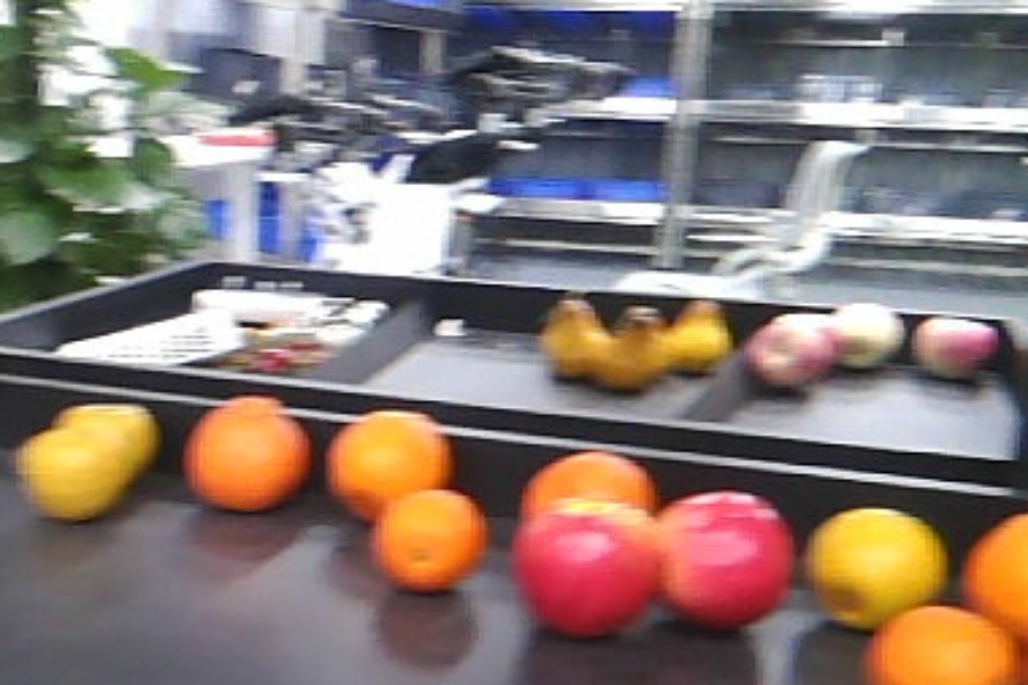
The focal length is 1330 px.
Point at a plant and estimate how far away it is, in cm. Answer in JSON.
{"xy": [79, 201], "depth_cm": 257.4}
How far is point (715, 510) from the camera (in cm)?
88.9
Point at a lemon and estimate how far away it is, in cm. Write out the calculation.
Pixel: (877, 561)
Edges: (816, 590), (933, 534)
Apparent span = √((933 - 816)² + (590 - 534)²) = 130 px
Actual span ≈ 8.3 cm
Distance from the camera = focal length × actual span / apparent span = 1330 × 8.3 / 130 = 84.9 cm
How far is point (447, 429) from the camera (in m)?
1.15
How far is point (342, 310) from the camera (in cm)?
184.5
